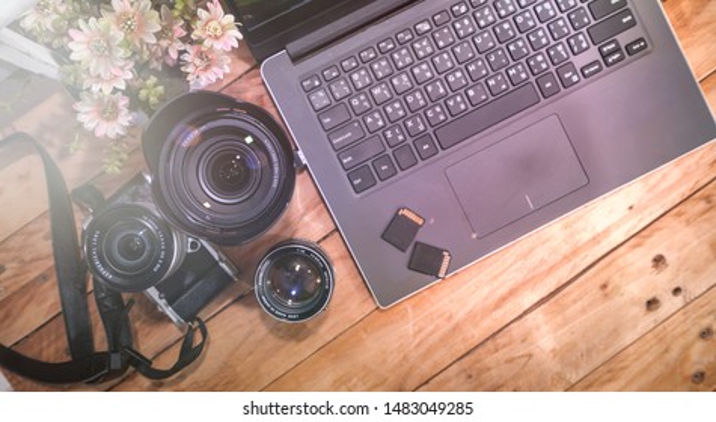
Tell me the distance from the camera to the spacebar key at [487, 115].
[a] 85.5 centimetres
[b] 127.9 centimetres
[a]
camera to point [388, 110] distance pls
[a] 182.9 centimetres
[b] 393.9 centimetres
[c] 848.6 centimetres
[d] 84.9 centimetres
[d]
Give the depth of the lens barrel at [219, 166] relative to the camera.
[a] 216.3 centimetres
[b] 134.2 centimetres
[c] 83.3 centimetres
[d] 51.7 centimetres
[c]
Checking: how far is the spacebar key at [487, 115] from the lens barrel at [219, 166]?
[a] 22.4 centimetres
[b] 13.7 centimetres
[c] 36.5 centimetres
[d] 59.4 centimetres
[a]
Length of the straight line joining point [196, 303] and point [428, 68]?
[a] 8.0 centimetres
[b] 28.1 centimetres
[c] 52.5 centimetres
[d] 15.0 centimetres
[b]
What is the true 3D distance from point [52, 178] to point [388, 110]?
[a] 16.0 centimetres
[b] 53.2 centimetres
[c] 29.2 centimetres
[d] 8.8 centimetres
[c]
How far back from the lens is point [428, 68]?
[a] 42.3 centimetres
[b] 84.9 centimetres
[b]
